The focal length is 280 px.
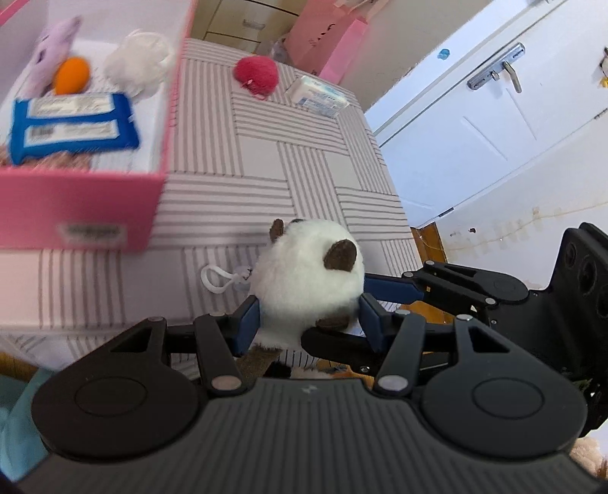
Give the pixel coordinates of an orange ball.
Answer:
(71, 75)

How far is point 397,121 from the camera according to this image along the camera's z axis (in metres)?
0.75

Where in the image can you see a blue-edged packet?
(72, 127)

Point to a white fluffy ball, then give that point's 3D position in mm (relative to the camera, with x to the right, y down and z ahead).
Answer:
(139, 65), at (-169, -171, 211)

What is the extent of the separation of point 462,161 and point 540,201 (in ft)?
1.81

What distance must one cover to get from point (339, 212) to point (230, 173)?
140 mm

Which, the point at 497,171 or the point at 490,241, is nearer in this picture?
the point at 497,171

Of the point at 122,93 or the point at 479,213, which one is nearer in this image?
the point at 122,93

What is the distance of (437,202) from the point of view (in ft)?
4.40

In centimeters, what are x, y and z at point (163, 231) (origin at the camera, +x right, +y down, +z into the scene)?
(-11.9, -0.3, 21.6)

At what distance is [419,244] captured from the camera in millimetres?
1601

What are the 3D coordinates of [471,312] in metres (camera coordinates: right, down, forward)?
(0.107, 0.050, 0.158)

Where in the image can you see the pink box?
[80, 205]

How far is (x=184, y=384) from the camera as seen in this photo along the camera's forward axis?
56mm

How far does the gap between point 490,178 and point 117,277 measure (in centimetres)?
145.8

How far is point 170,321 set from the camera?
7.43 inches

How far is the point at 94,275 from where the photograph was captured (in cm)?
16.7

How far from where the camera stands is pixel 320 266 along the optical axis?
14.2cm

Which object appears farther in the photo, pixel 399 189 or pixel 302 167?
pixel 399 189

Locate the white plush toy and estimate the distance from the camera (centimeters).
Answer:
(308, 274), 14.0 centimeters

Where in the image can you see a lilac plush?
(51, 53)

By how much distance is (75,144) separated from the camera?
0.17 m

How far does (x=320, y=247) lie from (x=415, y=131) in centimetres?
80.7
